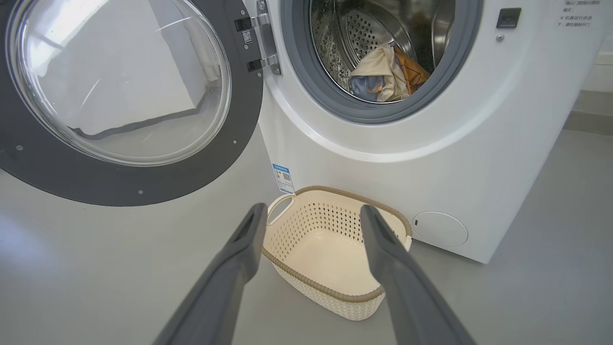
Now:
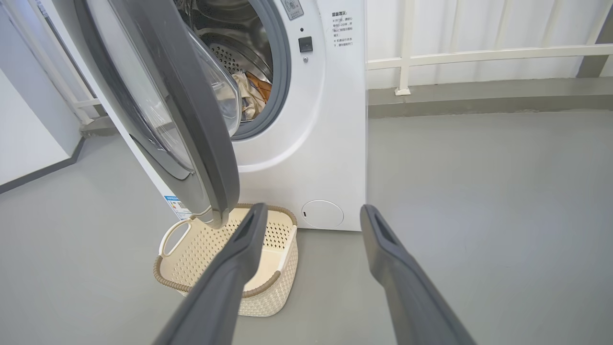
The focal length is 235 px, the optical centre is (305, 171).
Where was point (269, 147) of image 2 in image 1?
[402, 139]
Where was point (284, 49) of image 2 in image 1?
[473, 20]
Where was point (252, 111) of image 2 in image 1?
[389, 93]
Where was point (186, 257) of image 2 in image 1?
[283, 229]
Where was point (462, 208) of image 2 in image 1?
out of view
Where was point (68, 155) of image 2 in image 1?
[194, 105]
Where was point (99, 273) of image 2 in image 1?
[205, 216]
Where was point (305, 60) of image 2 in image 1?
[499, 39]
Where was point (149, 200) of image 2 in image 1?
[252, 161]
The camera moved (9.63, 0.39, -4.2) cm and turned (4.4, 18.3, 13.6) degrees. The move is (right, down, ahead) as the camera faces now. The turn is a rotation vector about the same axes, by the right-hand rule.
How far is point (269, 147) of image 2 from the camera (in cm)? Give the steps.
In image 1: (402, 139)
Lens distortion: small
With the camera's turn undone = (402, 139) rotated by (-4.4, -18.3, -13.6) degrees = (315, 147)
Shift in x = 315 - 269 = 46 px
Pixels from centre = 315 - 305 = 10 px
Depth = (focal length · move right - pixels from centre · move ahead) / shift = (235 · 9.63 - 10 · (-4.2)) / 46 = (2263.05 - (-42)) / 46 = 2305.05 / 46 = 50.1 cm
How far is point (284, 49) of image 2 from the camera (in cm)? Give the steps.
In image 1: (473, 20)
Lens distortion: too large to triangulate
Depth ≈ 38.2 cm
